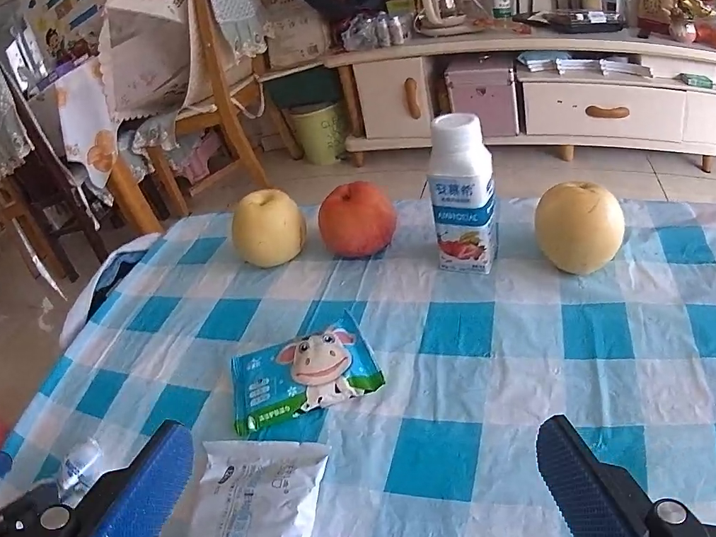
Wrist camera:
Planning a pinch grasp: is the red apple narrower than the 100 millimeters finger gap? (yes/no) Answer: yes
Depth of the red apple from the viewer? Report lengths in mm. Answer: 402
